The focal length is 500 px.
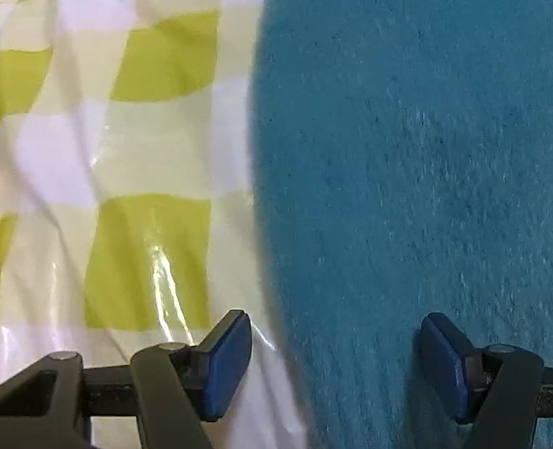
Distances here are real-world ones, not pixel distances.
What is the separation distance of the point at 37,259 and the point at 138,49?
118mm

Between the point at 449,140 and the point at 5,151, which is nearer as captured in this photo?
the point at 449,140

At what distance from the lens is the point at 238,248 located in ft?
0.61

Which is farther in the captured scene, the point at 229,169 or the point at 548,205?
the point at 229,169

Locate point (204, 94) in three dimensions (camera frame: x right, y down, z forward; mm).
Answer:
(-34, -59, 223)

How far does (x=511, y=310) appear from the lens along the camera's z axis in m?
0.15

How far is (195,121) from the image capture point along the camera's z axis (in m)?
0.22

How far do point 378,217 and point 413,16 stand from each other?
0.322 ft

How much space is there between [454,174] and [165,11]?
18.0 centimetres

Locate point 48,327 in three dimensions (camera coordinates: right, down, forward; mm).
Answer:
(-96, 43, 190)

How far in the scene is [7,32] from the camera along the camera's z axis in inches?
11.12

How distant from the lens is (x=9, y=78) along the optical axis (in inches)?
10.33

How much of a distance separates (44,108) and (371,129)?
174 millimetres

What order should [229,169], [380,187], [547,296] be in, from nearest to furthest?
[547,296] < [380,187] < [229,169]

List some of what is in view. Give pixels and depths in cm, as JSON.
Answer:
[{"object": "fuzzy teal sweater", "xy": [533, 63], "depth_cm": 18.3}]

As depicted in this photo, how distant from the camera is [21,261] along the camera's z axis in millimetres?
207

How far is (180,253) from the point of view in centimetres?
19.0

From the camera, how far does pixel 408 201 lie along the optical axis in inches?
6.76
